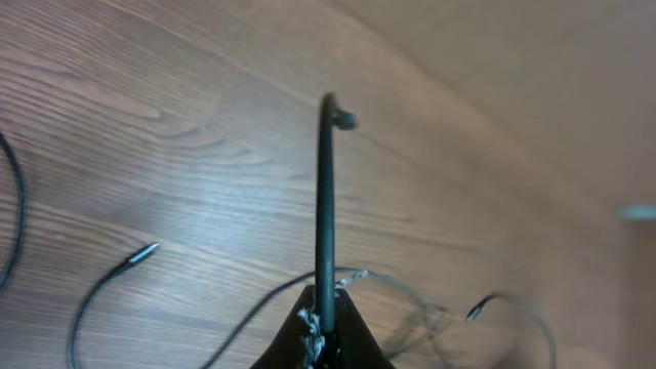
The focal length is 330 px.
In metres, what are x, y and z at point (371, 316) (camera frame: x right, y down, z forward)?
(0.058, 0.180, 0.458)

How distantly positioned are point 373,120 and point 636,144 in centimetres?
51.9

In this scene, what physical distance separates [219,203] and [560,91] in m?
0.551

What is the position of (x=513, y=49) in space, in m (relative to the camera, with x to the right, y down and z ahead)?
(0.267, -0.197, 0.480)

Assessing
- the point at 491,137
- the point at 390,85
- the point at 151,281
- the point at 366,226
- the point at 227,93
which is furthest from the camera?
the point at 491,137

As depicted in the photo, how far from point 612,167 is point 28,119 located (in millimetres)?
965

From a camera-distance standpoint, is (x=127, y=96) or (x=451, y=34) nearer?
(x=127, y=96)

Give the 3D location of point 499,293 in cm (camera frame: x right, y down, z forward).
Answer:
(31.2, 19.8, 60.6)

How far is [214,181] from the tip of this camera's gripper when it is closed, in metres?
0.302

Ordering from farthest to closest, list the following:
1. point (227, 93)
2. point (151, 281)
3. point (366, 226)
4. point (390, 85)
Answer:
point (390, 85)
point (366, 226)
point (227, 93)
point (151, 281)

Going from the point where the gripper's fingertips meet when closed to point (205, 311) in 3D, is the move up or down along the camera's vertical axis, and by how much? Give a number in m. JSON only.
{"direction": "down", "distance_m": 0.099}

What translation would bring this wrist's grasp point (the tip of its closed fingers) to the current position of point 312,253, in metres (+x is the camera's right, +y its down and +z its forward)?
(-0.020, 0.052, 0.325)

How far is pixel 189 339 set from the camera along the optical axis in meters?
0.340

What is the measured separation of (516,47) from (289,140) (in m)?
0.355

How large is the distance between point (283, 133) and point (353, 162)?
10.8 centimetres

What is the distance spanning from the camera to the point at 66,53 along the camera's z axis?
308 mm

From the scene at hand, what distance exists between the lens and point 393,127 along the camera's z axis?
1.665 feet

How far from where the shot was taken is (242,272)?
37.4 centimetres

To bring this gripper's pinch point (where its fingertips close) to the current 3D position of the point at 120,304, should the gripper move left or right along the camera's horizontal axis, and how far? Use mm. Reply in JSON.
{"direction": "left", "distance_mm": 197}

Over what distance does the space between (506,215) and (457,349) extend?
26.6cm

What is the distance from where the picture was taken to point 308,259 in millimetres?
417

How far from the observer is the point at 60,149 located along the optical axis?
0.301m

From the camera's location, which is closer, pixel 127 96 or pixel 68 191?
pixel 68 191

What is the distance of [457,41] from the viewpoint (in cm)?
49.3

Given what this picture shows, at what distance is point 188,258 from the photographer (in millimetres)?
346

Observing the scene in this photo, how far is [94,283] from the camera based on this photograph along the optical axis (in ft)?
0.997

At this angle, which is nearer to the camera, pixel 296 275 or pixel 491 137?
pixel 296 275
